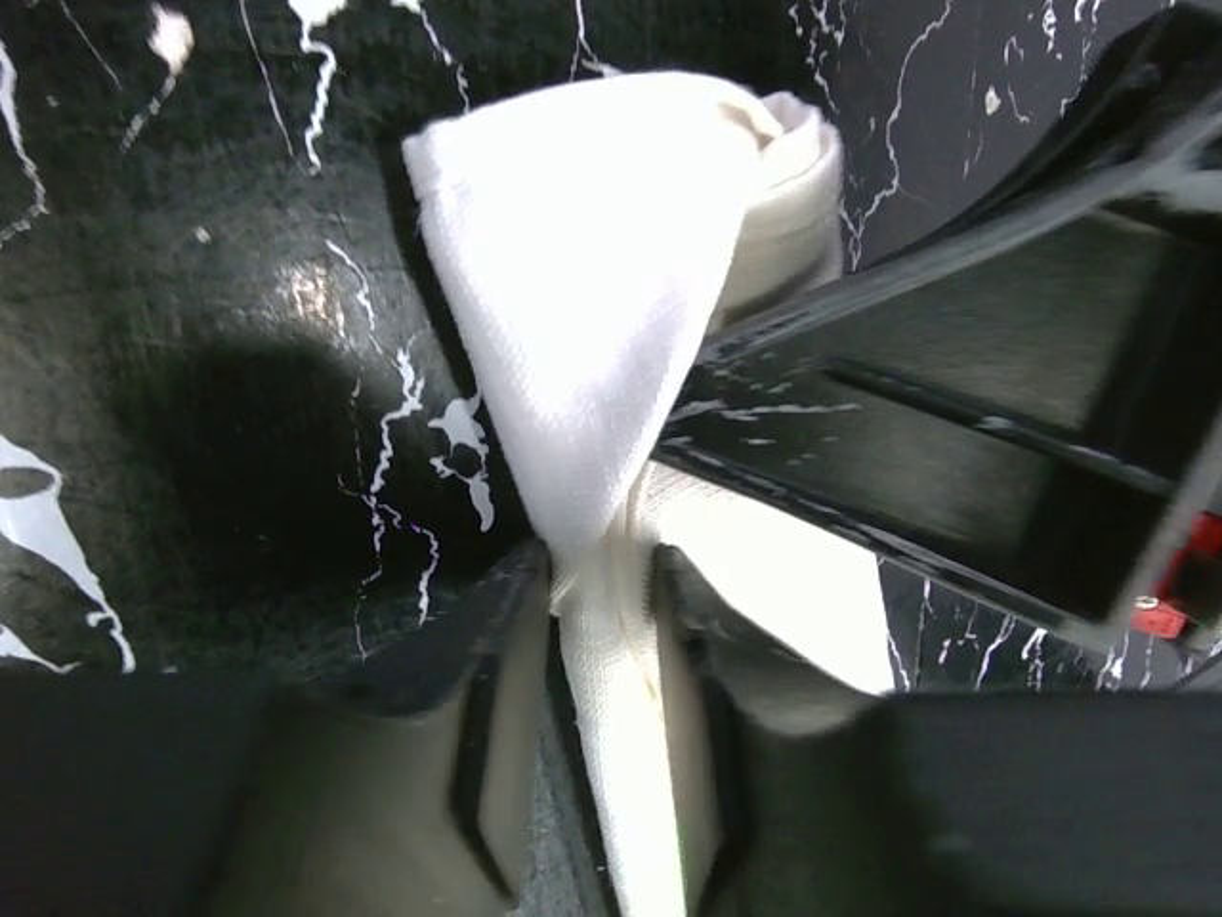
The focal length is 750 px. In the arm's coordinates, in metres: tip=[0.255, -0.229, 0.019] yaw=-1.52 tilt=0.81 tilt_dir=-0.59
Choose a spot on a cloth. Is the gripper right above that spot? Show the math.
Cloth: pixel (621, 214)
Going straight down, the gripper lands at: (604, 562)
Error right in the image ≈ -0.003 m
Error up in the image ≈ 0.065 m
Image right, in the arm's axes = (cos(yaw), sin(yaw)) = (cos(-1.52), sin(-1.52)) = (0.051, -0.999)
Image up, in the arm's axes = (-sin(yaw), cos(yaw)) = (0.999, 0.051)
Move = error right * image right + error up * image up = -0.003 * (0.051, -0.999) + 0.065 * (0.999, 0.051) = (0.065, 0.006) m
New position = tip + move = (0.255, -0.229) + (0.065, 0.006) = (0.320, -0.223) m
Distance to move = sqrt(0.065^2 + 0.006^2) = 0.065 m
Lined up (within 0.02 m)? 0.065 >= 0.02, so no
